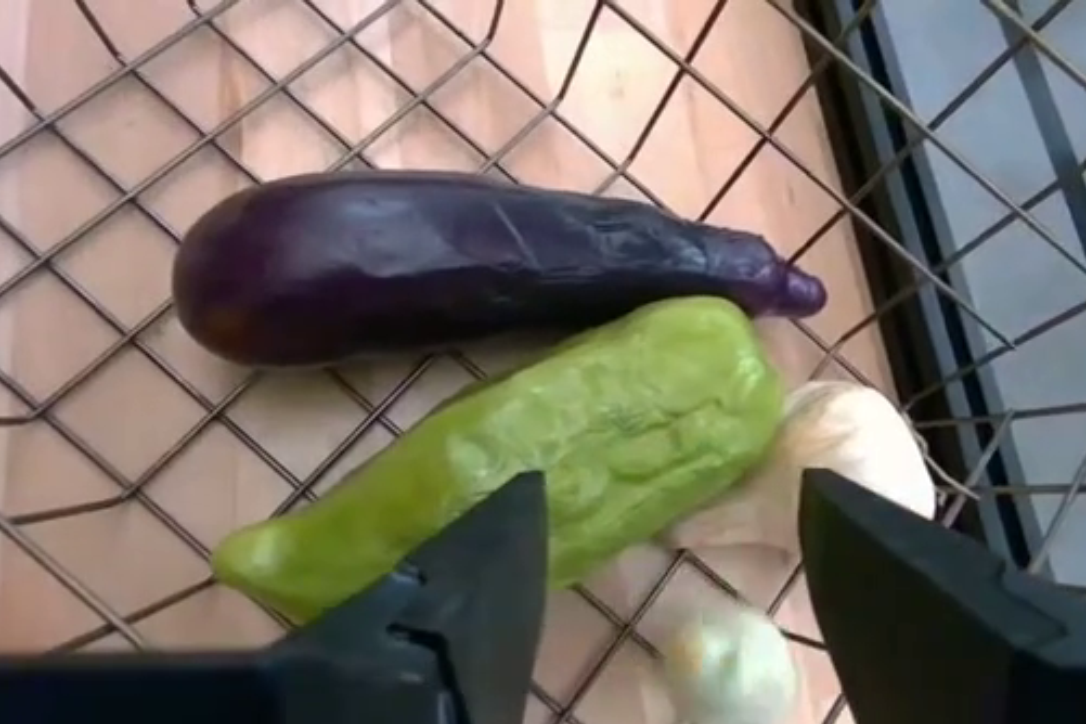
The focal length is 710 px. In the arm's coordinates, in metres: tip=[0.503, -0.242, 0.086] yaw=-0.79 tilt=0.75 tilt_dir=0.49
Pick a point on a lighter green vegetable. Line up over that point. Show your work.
Lighter green vegetable: at (638, 415)
Going straight down, the gripper lands at: (597, 545)
Gap right in the image ≈ 0.008 m
Gap up in the image ≈ 0.028 m
Image right, in the arm's axes = (cos(yaw), sin(yaw)) = (cos(-0.79), sin(-0.79)) = (0.704, -0.710)
Image up, in the arm's axes = (-sin(yaw), cos(yaw)) = (0.710, 0.704)
Move = gap right × image right + gap up × image up = 0.008 × (0.704, -0.710) + 0.028 × (0.710, 0.704) = (0.026, 0.014) m
Target = tip + move = (0.503, -0.242) + (0.026, 0.014) = (0.529, -0.228) m
Length of the move = √(0.026² + 0.014²) = 0.030 m
Already lined up (within 0.02 m)? 0.030 ≥ 0.02, so no
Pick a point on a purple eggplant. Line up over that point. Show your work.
Purple eggplant: at (341, 267)
Going straight down, the gripper lands at: (597, 545)
Gap right in the image ≈ -0.058 m
Gap up in the image ≈ 0.059 m
Image right, in the arm's axes = (cos(yaw), sin(yaw)) = (cos(-0.79), sin(-0.79)) = (0.704, -0.710)
Image up, in the arm's axes = (-sin(yaw), cos(yaw)) = (0.710, 0.704)
Move = gap right × image right + gap up × image up = -0.058 × (0.704, -0.710) + 0.059 × (0.710, 0.704) = (0.001, 0.083) m
Target = tip + move = (0.503, -0.242) + (0.001, 0.083) = (0.504, -0.159) m
Length of the move = √(0.001² + 0.083²) = 0.083 m
Already lined up (within 0.02 m)? 0.083 ≥ 0.02, so no
